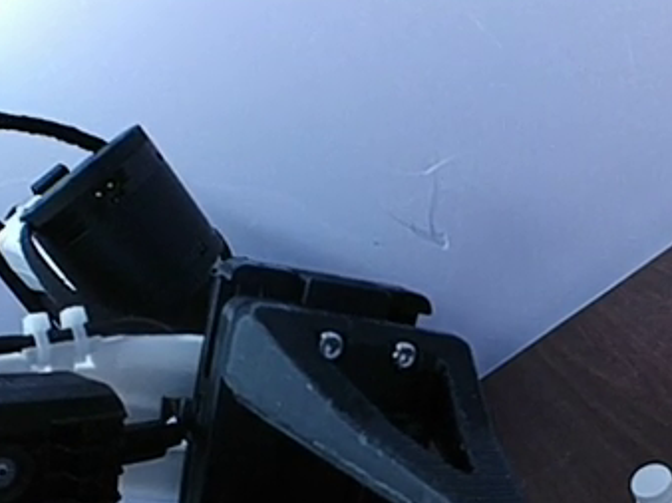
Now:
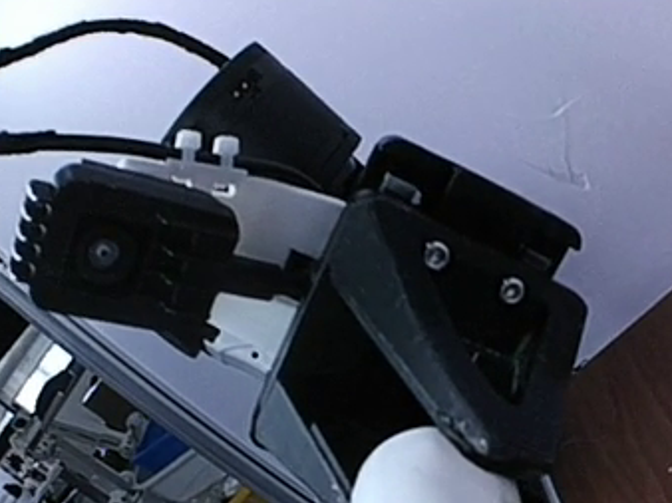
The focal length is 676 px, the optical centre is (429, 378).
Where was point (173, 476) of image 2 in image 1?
hidden
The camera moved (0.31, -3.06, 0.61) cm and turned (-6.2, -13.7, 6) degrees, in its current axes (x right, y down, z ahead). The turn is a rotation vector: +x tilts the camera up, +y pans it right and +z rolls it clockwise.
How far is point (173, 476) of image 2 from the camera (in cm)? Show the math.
Match in image 1: hidden, so can't triangulate
Estimated depth ≈ 98.7 cm
